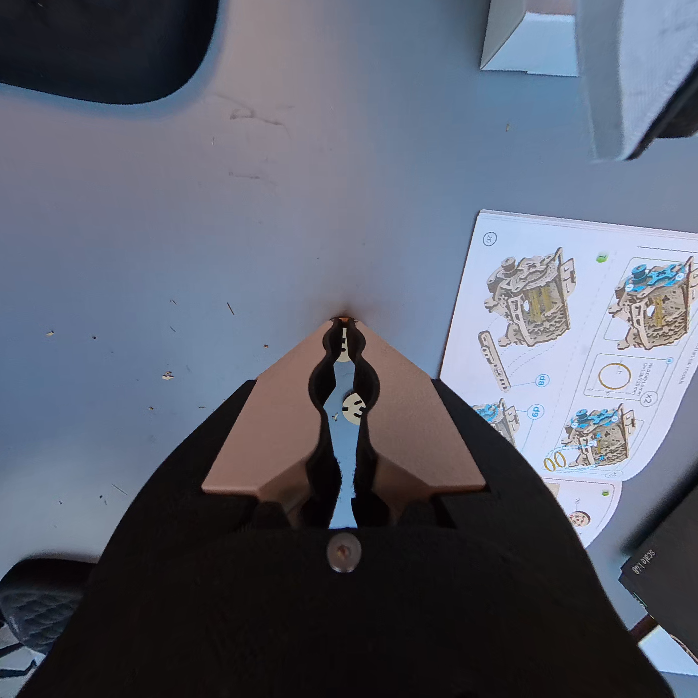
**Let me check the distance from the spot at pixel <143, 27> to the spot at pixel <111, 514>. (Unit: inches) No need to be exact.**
Approx. 11 inches

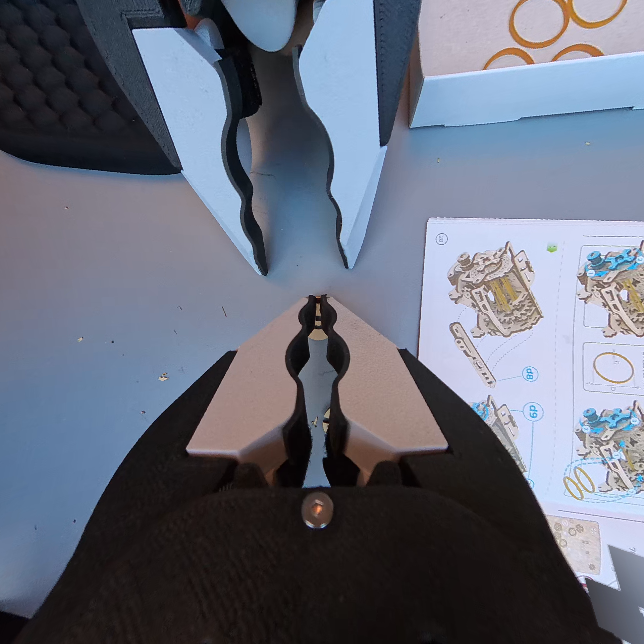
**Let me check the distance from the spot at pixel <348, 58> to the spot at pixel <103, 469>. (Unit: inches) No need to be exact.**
Approx. 10 inches

